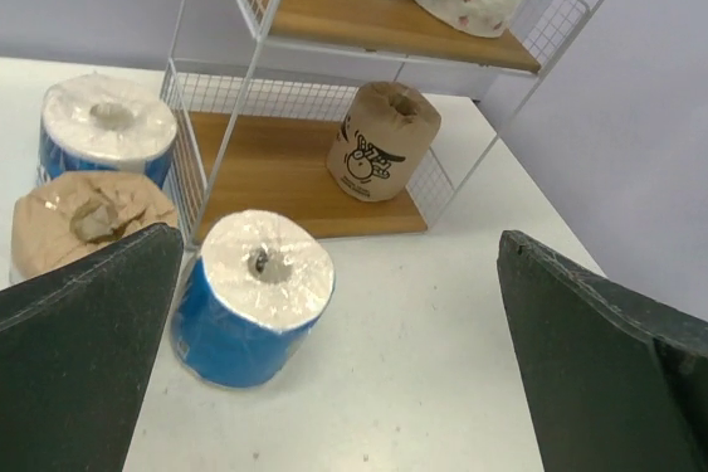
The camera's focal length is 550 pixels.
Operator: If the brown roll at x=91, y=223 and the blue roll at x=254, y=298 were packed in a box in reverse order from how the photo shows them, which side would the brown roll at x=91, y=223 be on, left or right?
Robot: Right
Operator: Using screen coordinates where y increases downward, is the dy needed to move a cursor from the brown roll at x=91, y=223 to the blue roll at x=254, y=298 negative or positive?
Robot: Positive
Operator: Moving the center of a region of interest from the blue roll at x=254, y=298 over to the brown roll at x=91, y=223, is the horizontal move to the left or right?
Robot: Left
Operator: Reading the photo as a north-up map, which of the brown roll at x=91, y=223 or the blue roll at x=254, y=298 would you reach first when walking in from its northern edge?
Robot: The brown roll
